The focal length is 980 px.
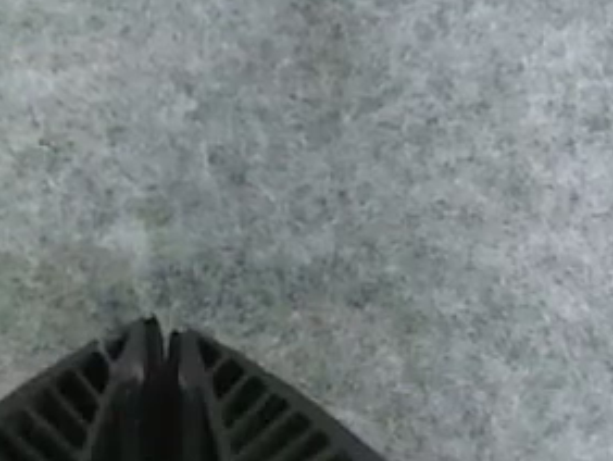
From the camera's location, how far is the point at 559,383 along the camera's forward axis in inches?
6.44

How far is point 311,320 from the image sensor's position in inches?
6.05

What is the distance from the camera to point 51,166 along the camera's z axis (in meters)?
0.146

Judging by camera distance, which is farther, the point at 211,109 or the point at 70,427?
the point at 211,109

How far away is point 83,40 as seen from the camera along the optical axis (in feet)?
0.494

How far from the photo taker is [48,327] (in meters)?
0.142

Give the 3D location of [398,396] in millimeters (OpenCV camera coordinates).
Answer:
(14, 25, 155)

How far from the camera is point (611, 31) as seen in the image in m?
0.179

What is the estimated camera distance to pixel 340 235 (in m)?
0.157

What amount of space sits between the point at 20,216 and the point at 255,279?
37mm

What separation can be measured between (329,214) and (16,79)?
5.3 cm

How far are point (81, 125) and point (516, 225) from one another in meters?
0.073

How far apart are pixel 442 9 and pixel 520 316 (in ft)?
0.173

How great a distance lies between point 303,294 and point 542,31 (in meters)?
0.064

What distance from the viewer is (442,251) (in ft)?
0.531

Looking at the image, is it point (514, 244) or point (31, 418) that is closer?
point (31, 418)

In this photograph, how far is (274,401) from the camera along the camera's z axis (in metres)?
0.114

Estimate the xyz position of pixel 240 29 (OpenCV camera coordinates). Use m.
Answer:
(-0.011, -0.033, 0.159)

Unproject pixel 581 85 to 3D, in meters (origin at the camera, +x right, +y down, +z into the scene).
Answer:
(0.047, -0.025, 0.175)

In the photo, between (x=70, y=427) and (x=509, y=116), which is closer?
(x=70, y=427)

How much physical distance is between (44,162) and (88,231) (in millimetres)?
12
